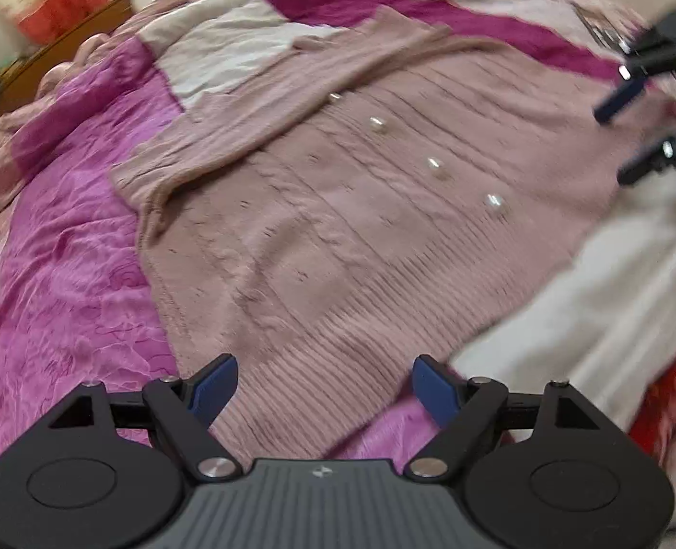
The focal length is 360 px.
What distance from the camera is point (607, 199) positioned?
0.629 ft

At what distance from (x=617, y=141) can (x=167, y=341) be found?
37.5cm

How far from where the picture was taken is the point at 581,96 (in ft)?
0.834

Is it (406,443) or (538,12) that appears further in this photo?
(538,12)

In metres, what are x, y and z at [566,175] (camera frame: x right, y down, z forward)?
(0.169, -0.073, 0.219)

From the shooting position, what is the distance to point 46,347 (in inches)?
9.99

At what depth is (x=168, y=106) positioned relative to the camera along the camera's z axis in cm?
49.2

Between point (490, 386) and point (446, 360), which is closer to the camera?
point (490, 386)

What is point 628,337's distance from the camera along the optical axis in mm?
130

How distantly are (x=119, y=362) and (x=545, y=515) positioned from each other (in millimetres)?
265

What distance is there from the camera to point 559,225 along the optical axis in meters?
0.203

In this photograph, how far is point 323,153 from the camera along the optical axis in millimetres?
290

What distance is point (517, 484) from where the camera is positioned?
0.051 metres

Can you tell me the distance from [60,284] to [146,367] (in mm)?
188

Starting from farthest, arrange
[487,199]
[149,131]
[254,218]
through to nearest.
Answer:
1. [149,131]
2. [254,218]
3. [487,199]

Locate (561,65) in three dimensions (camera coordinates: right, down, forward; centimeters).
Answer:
(26.5, -24.5, 30.8)

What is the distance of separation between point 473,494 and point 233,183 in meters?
0.295

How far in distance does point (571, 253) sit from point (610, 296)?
4.6cm

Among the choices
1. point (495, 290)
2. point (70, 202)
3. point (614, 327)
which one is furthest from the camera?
point (70, 202)

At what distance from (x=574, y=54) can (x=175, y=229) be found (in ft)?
1.675

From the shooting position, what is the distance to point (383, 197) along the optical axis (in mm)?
252

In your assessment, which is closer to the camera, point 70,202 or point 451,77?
point 451,77

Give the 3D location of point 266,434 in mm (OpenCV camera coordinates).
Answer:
(-37, 85, 175)
